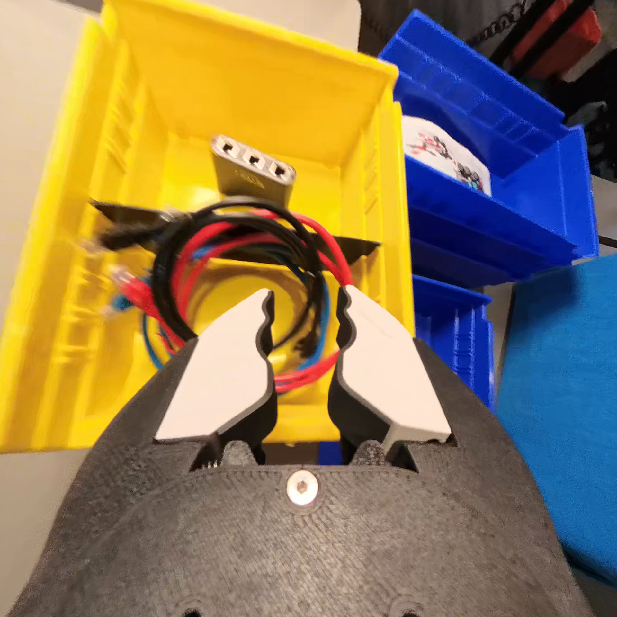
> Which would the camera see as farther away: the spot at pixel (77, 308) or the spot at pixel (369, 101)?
The spot at pixel (369, 101)
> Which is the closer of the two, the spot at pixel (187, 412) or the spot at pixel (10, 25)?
The spot at pixel (187, 412)
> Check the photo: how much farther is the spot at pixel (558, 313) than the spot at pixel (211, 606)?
About 34.3 centimeters
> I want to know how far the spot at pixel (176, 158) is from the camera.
About 25.9 centimeters
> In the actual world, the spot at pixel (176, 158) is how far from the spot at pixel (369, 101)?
About 19.1 centimeters
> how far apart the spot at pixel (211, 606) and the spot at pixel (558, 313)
About 51.3 centimeters
